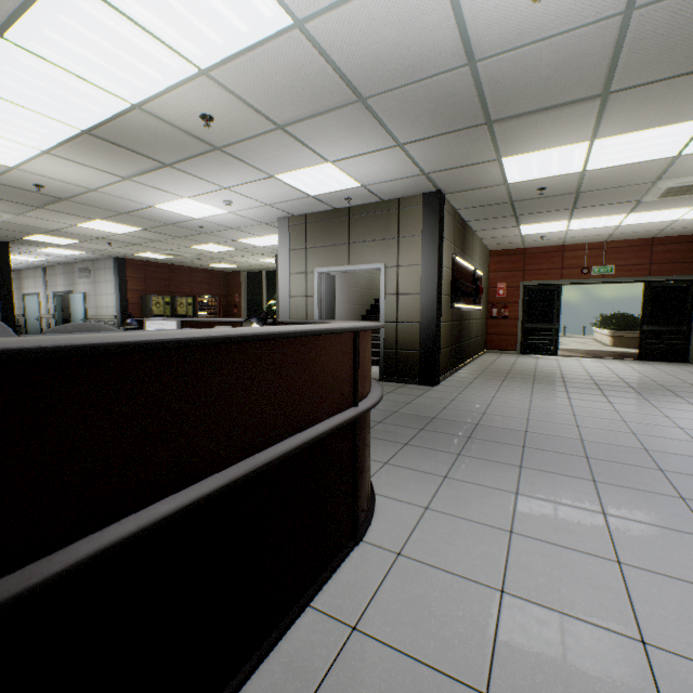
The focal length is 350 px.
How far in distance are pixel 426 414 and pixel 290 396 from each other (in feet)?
11.0

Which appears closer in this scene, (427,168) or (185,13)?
(185,13)

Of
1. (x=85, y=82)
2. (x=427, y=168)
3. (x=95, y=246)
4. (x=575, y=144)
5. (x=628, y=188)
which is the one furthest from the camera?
(x=95, y=246)

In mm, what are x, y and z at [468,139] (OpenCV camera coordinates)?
(1419, -2415, 4035)

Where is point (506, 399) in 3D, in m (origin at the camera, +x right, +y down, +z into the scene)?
(2.39, 0.79, 5.19)

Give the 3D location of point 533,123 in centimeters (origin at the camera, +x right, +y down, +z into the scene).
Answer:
(200, -238, 371)

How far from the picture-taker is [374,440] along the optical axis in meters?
3.48

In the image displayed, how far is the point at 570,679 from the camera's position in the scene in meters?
1.20

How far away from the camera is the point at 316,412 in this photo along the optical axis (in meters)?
1.51

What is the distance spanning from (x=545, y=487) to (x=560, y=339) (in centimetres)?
2747

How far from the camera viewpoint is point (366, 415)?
204 centimetres

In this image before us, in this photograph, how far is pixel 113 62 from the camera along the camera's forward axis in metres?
2.82

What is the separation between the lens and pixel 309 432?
4.65ft

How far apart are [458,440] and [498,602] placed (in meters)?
2.02

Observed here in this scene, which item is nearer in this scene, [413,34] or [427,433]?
[413,34]

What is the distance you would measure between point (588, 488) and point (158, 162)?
5.98 m

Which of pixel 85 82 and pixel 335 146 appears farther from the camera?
pixel 335 146

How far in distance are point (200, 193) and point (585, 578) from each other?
6691 mm

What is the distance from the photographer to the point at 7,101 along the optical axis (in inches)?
132

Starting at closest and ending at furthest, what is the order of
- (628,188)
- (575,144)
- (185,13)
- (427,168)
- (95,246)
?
(185,13) < (575,144) < (427,168) < (628,188) < (95,246)

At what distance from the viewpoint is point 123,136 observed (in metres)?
4.01

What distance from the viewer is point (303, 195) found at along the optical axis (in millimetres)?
5977

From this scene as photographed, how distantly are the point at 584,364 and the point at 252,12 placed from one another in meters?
9.69
